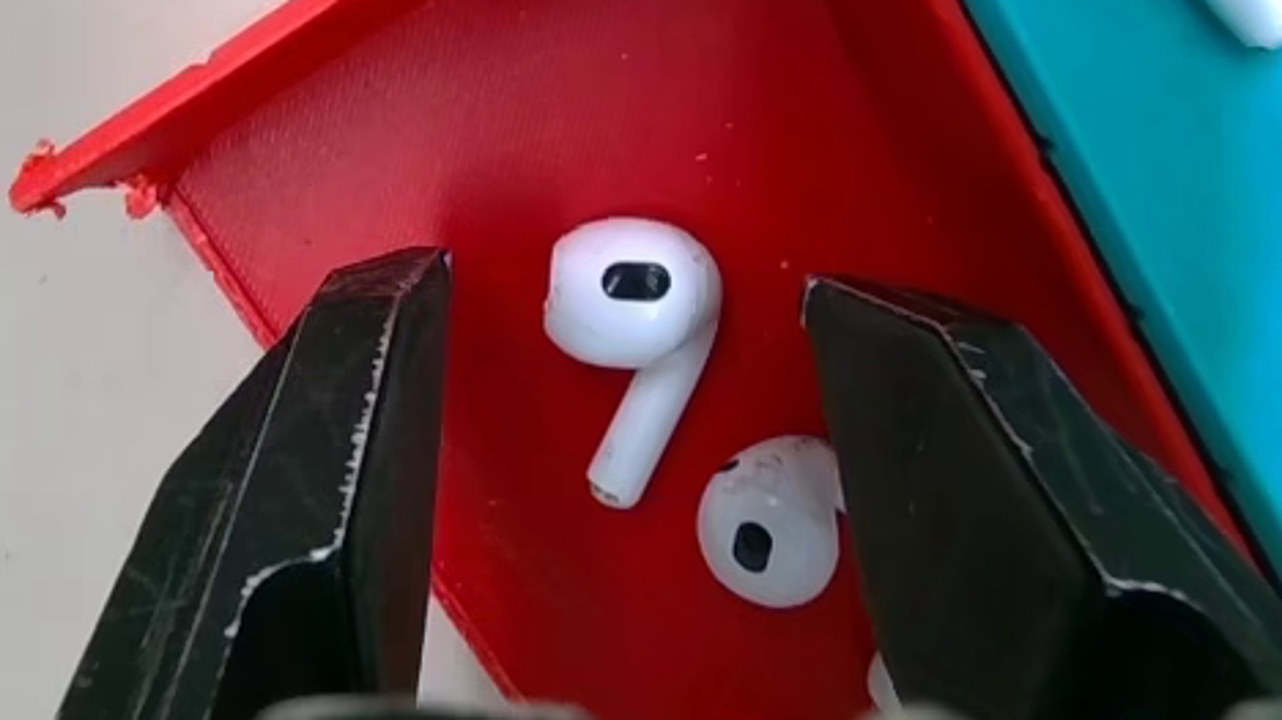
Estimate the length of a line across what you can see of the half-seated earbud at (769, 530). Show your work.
Physical size ≈ 1.6 cm
Opposite edges: (769, 442), (769, 606)
Size in the image = 606 - 442 = 164 px
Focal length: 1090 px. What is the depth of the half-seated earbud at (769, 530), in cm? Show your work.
Depth = focal length * physical size / size in the image = 1090 * 1.6 / 164 = 10.6 cm
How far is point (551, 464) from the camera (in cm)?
11.3
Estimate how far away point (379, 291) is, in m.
0.082
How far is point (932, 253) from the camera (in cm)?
10.8
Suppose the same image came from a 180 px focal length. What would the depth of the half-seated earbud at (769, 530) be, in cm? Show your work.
Depth = focal length * physical size / size in the image = 180 * 1.6 / 164 = 1.8 cm
